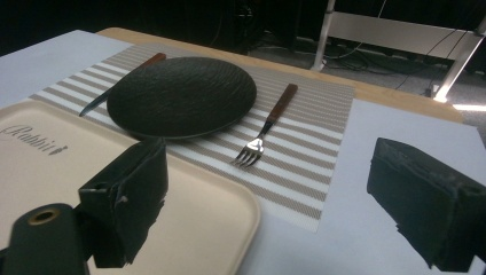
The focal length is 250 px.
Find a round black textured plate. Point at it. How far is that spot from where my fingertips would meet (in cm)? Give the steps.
Where the fingertips would meet: pixel (262, 151), depth ≈ 11.2 cm
Round black textured plate: pixel (185, 96), depth ≈ 37.4 cm
Ahead = object depth - fingertip depth = 37.4 - 11.2 = 26.2 cm
Right of the fingertips ≈ -9.5 cm
Down from the fingertips ≈ -6.7 cm
Total distance = sqrt(ahead^2 + right^2 + down^2) = sqrt(26.2^2 + (-9.5)^2 + (-6.7)^2) = 28.7 cm
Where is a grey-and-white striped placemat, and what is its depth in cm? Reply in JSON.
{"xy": [288, 179], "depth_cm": 27.2}
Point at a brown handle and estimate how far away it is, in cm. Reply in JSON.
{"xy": [290, 89], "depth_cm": 39.0}
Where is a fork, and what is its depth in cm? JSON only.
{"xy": [249, 157], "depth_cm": 29.4}
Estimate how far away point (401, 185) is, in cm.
7.8
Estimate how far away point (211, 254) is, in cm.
21.0
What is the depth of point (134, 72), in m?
0.398
